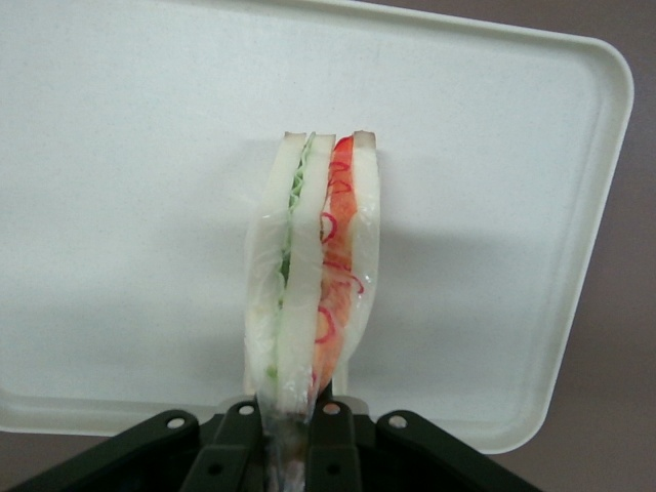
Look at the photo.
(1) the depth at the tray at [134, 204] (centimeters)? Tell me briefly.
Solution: The scene depth at the tray at [134, 204] is 23.1 cm.
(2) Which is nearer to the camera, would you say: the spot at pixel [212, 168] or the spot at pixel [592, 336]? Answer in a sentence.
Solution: Of the spot at pixel [212, 168] and the spot at pixel [592, 336], the lower depth value goes to the spot at pixel [212, 168].
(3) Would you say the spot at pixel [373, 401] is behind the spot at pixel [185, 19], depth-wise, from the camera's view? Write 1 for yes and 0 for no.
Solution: 1
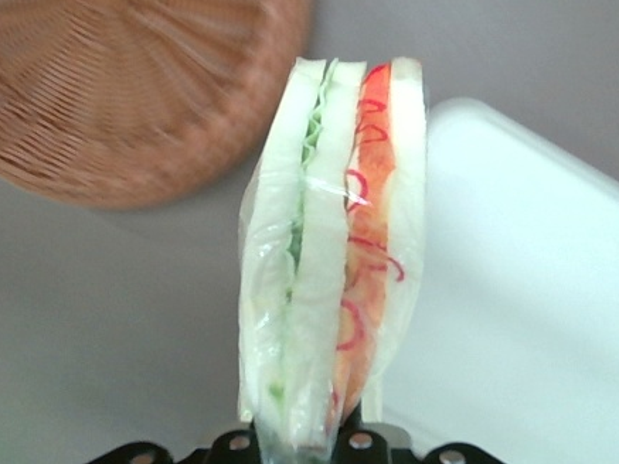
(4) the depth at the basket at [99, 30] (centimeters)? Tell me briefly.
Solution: The scene depth at the basket at [99, 30] is 40.0 cm.
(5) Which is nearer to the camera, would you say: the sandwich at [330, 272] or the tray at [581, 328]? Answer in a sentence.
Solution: Of the sandwich at [330, 272] and the tray at [581, 328], the lower depth value goes to the sandwich.
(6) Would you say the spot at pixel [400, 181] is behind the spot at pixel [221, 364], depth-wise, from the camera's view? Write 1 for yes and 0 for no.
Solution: 0
